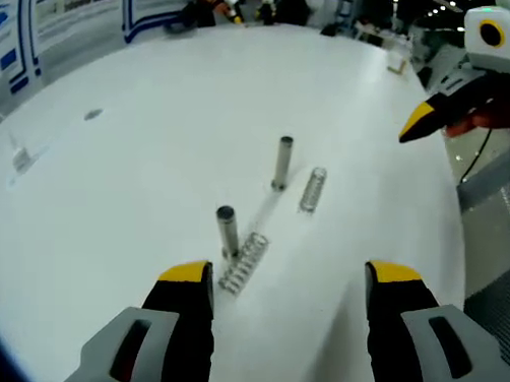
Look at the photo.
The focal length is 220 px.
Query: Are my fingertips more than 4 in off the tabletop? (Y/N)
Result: N
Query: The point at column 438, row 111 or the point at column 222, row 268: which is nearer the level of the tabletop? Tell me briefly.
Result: It's the point at column 222, row 268.
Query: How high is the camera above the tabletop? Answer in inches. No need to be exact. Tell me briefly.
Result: The camera is at 6 in.
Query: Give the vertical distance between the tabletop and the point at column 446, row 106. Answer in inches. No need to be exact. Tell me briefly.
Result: It's 5 in up.
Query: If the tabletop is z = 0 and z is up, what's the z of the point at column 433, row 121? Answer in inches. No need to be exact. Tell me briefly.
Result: Its height is 4 in.
